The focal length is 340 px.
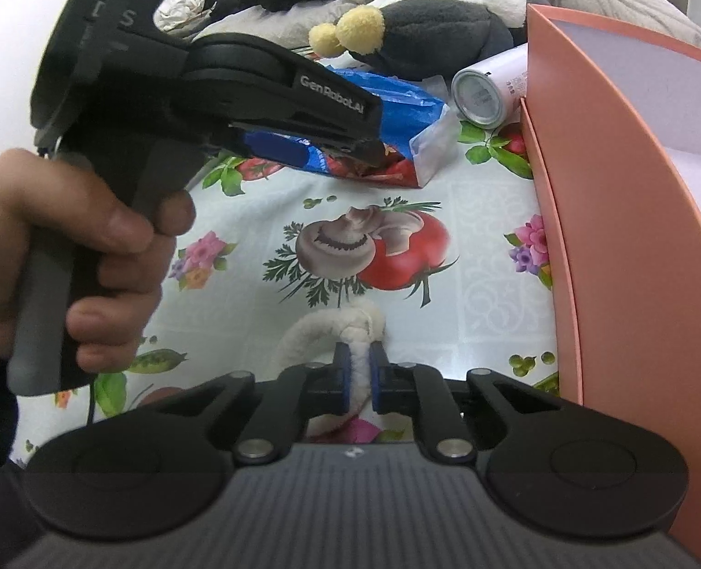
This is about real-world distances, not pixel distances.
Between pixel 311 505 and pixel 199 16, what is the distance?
6.349 feet

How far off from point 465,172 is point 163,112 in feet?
0.710

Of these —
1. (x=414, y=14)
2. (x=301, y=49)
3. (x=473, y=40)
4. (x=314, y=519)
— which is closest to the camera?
(x=314, y=519)

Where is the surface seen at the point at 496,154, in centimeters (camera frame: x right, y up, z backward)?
(12.1, 10.7, -25.0)

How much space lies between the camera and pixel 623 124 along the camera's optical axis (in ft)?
0.257

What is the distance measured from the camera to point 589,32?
155 millimetres

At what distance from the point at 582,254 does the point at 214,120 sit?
0.170 metres

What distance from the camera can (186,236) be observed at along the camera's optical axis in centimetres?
27.2

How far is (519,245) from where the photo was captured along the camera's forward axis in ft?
0.647

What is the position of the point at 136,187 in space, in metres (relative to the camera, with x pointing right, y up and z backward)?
(-0.083, 0.036, -0.109)

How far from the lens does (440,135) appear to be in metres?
0.229

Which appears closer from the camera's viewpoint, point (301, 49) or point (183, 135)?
point (183, 135)

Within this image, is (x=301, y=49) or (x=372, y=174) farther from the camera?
(x=301, y=49)

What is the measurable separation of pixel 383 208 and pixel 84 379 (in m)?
0.212

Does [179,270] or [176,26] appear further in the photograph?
[176,26]

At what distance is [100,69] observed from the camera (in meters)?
0.067

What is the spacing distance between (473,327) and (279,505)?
154 millimetres

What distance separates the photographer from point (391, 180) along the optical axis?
244 millimetres

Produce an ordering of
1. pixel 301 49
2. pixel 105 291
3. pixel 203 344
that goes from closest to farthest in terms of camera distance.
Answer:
1. pixel 105 291
2. pixel 203 344
3. pixel 301 49

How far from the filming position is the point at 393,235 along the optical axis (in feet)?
0.734

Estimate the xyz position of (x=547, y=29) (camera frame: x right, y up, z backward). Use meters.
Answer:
(0.119, 0.152, -0.135)

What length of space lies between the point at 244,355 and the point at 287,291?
0.050 meters

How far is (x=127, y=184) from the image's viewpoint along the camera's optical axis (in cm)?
10.5
